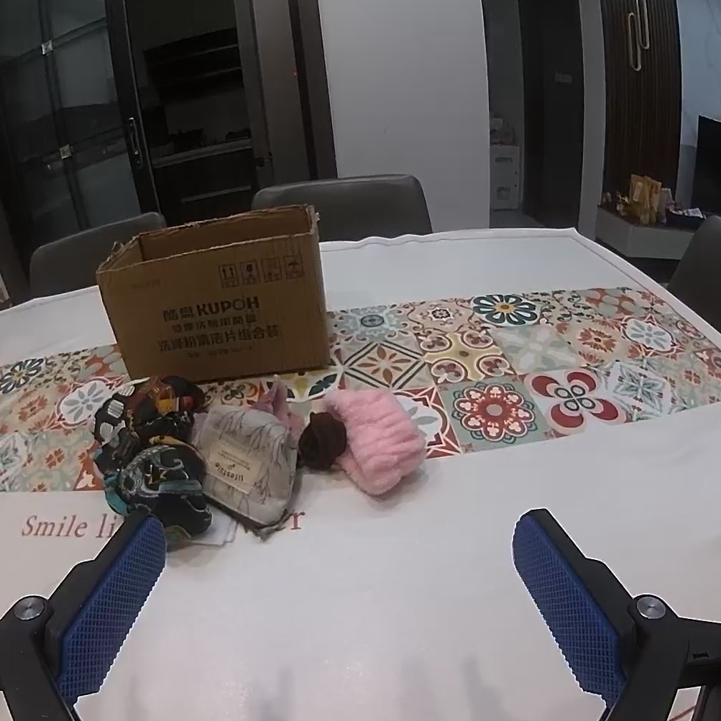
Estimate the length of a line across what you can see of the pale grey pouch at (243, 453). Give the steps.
Physical span: about 8.6 cm
Edges: (241, 516), (246, 406)
Span in pixels = sqrt((246 - 241)^2 + (516 - 406)^2) = 110 px
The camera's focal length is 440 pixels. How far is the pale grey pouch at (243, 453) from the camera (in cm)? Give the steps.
Depth = focal length * physical span / span in pixels = 440 * 8.6 / 110 = 34.4 cm
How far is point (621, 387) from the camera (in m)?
0.406
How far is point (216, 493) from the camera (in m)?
0.336
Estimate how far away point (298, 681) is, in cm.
22.7
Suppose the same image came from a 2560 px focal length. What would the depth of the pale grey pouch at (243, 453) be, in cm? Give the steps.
Depth = focal length * physical span / span in pixels = 2560 * 8.6 / 110 = 200.1 cm
